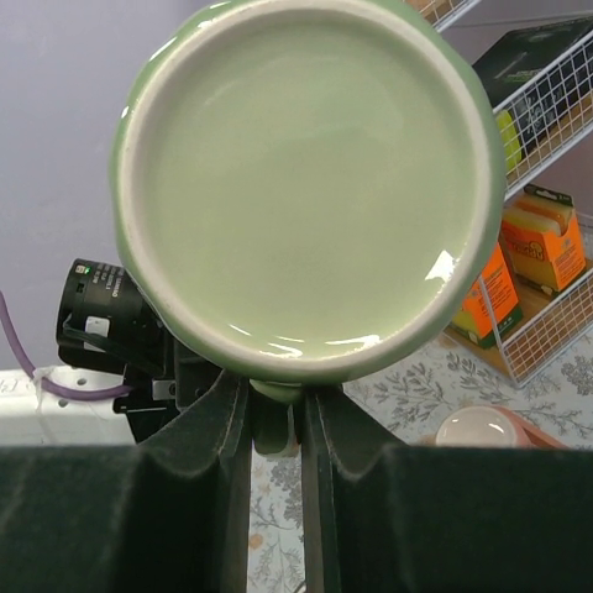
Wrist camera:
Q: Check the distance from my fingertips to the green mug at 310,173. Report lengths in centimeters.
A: 7 centimeters
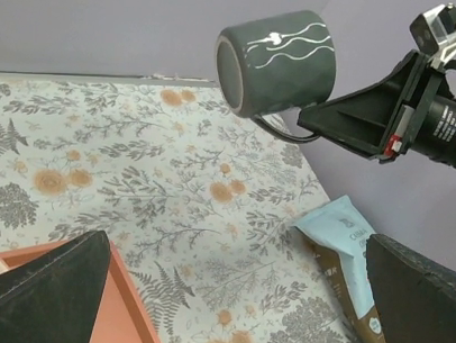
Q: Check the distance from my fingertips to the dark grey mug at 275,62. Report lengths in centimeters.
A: 26 centimeters
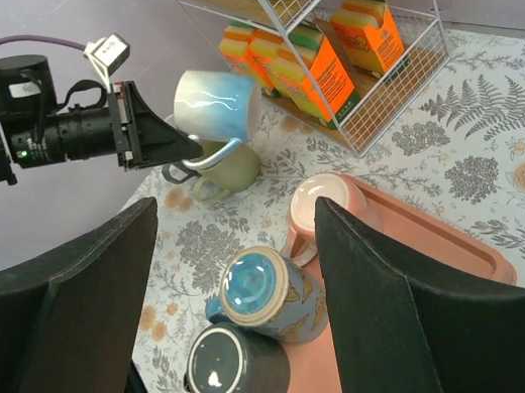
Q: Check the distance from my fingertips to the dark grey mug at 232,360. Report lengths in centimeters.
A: 32 centimeters
